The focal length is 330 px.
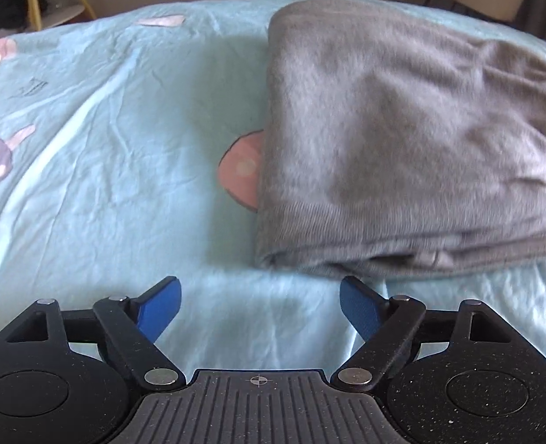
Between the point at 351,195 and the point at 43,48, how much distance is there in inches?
20.88

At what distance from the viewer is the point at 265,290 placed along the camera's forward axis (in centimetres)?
17.5

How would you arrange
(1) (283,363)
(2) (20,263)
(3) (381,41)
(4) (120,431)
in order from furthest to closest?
1. (3) (381,41)
2. (2) (20,263)
3. (1) (283,363)
4. (4) (120,431)

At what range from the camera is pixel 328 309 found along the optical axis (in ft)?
0.563

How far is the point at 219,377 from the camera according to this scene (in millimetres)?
63

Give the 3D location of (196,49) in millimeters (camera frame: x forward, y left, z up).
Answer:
(333, 86, 196)

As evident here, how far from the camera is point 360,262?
0.577ft

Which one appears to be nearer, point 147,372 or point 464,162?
point 147,372

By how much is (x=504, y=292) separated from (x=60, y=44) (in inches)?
23.92

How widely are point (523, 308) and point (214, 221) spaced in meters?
0.210

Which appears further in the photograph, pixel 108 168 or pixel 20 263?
pixel 108 168

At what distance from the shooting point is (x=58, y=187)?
0.216 meters

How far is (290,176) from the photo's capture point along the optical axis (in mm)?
184

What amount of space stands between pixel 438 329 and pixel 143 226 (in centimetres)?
17.2

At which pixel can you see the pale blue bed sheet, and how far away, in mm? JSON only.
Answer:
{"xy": [81, 184], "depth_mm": 216}

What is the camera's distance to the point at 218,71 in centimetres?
30.1

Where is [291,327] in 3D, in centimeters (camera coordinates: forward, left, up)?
(16.4, -1.0, -5.5)

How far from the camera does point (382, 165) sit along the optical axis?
0.598 ft
